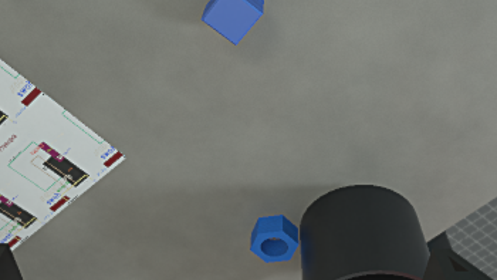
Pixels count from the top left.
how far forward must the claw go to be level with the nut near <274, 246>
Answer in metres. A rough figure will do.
About 0.17 m.
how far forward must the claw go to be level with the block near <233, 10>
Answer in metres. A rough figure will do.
About 0.16 m.
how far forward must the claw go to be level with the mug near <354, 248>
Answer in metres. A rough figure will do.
About 0.12 m.
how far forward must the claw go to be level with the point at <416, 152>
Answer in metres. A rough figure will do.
About 0.17 m.
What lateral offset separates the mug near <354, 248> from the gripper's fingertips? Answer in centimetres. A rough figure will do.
Right 7 cm.
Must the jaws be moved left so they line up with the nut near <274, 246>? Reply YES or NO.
NO.
